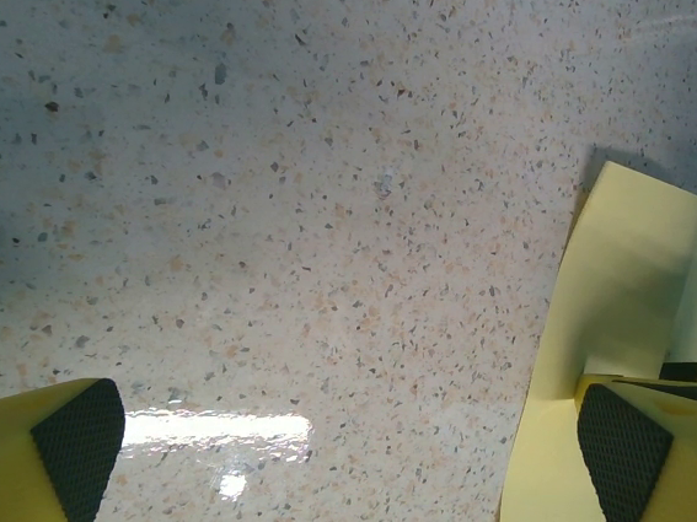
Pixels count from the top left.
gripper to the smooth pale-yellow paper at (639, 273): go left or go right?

right

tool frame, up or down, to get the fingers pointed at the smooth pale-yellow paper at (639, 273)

Down

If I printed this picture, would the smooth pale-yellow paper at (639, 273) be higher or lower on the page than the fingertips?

Higher

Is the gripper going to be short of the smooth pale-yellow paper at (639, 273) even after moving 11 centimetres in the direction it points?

Yes

